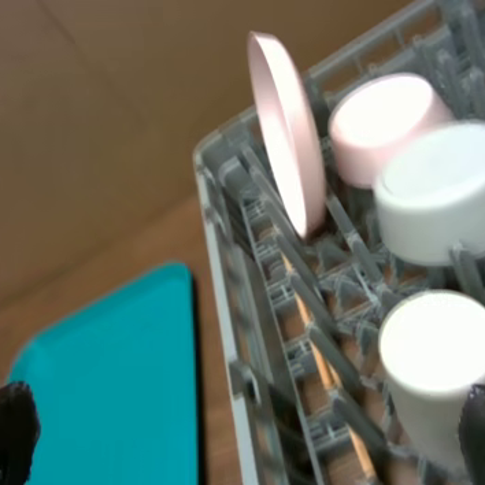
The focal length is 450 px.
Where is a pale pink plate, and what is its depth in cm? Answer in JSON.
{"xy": [273, 67], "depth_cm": 32.9}
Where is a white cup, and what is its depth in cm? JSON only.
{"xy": [459, 185], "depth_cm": 28.6}
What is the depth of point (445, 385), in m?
0.20
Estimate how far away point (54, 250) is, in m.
0.73
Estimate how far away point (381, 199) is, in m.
0.33
